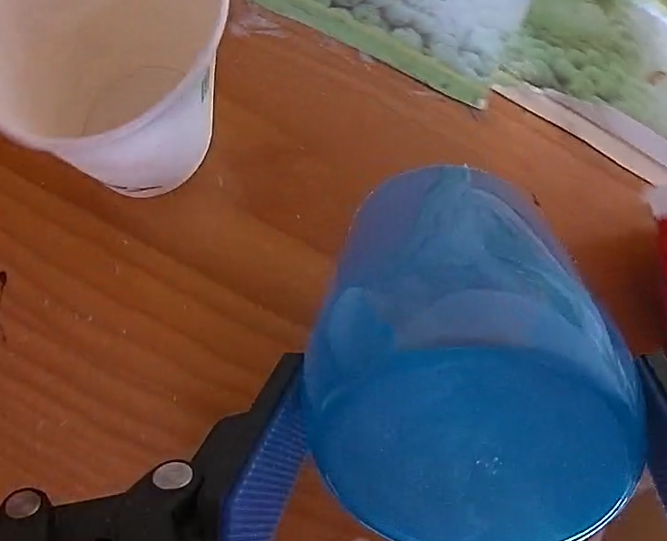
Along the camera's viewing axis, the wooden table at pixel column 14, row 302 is 0.19 m out.
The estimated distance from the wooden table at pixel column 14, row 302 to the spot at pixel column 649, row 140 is 0.29 m.
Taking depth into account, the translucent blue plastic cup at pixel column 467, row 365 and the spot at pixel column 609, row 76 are 0.21 m apart.
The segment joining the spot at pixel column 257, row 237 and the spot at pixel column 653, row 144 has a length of 0.19 m.
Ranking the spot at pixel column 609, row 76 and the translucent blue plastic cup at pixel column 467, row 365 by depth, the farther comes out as the spot at pixel column 609, row 76.
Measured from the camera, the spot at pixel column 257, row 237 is 0.21 m away.
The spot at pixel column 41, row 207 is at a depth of 0.20 m.
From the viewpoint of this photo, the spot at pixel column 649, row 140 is 0.23 m away.
